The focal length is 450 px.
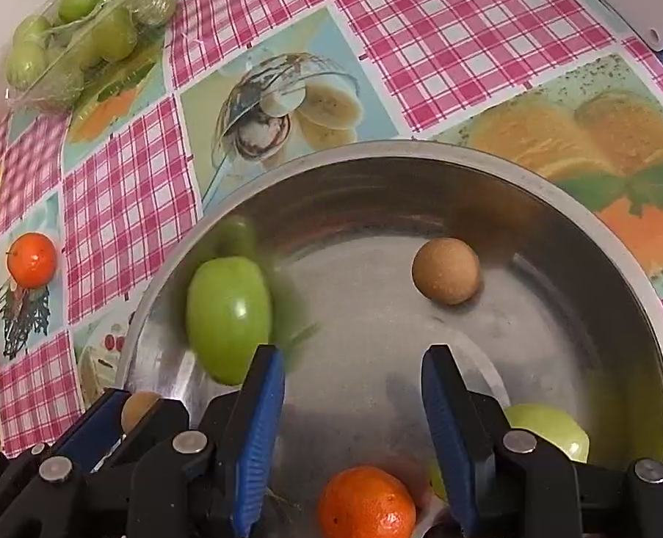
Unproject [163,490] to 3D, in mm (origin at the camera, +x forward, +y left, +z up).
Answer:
(66, 28, -38)

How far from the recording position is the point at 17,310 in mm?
301

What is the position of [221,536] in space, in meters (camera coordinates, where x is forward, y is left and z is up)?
(0.068, 0.020, -0.047)

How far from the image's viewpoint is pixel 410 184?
177 millimetres

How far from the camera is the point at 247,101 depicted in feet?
0.832

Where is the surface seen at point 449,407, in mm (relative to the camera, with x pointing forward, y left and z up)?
(88, -24, -29)

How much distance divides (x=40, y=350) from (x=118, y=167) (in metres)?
0.145

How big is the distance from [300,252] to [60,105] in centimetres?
29.1

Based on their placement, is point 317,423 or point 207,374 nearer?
point 317,423

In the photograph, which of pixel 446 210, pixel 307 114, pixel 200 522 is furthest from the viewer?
pixel 307 114

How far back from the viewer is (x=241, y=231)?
200 mm

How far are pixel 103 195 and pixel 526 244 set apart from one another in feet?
0.881

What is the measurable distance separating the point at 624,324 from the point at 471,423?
0.088 m

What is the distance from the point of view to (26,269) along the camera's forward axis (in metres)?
0.265

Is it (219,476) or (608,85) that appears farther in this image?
(608,85)

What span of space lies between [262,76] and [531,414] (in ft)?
0.764

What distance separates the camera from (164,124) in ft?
0.911

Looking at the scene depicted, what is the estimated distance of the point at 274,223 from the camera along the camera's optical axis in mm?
200

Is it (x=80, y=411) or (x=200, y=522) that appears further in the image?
(x=80, y=411)

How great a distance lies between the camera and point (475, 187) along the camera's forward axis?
0.532 feet

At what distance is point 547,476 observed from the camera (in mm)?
64

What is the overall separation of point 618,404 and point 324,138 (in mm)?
185

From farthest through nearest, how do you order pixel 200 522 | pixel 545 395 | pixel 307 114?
pixel 307 114
pixel 545 395
pixel 200 522
